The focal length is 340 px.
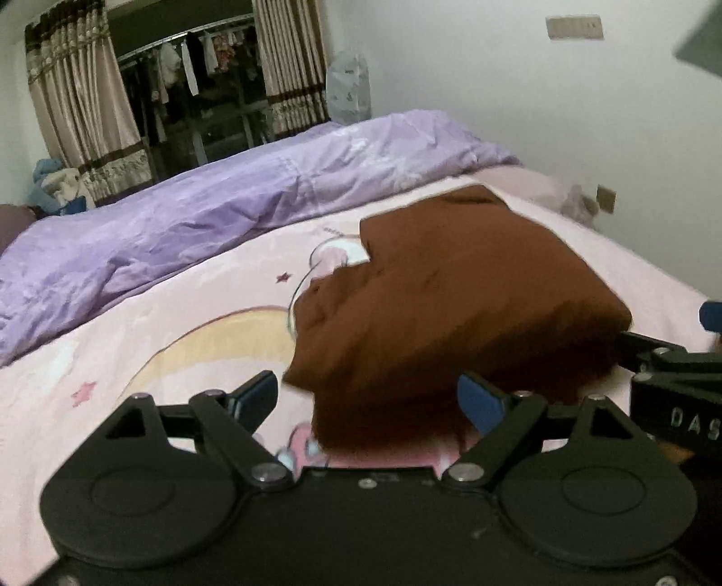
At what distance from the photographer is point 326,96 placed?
2419mm

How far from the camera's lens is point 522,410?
3.45 inches

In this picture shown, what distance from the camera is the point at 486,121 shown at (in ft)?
4.61

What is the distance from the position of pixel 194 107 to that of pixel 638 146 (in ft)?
11.31

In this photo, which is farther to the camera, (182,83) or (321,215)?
(182,83)

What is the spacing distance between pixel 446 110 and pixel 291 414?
1.82 meters

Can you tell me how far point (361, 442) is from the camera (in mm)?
220

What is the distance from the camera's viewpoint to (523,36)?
952 millimetres

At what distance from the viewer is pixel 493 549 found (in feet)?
0.13

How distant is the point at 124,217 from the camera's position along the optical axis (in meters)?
0.89

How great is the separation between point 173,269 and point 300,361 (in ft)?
1.98

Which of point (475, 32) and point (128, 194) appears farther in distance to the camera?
point (128, 194)

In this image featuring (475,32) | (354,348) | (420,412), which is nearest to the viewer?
(354,348)

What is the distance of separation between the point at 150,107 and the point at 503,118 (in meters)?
3.07

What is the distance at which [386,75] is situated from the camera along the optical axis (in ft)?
6.40

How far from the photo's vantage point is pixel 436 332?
0.19 meters

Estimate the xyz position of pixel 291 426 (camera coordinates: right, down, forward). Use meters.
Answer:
(-0.066, 0.097, 0.244)

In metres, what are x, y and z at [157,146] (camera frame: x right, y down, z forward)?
(-2.156, -1.495, 2.582)

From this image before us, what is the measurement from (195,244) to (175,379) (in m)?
0.43

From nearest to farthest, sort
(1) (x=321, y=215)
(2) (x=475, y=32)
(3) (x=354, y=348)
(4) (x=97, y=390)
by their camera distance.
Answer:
(3) (x=354, y=348) < (4) (x=97, y=390) < (1) (x=321, y=215) < (2) (x=475, y=32)

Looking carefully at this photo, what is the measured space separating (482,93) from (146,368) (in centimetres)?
162.4

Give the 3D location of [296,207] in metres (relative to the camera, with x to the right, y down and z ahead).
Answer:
(-0.176, -0.199, 0.708)

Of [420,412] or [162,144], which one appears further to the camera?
[162,144]
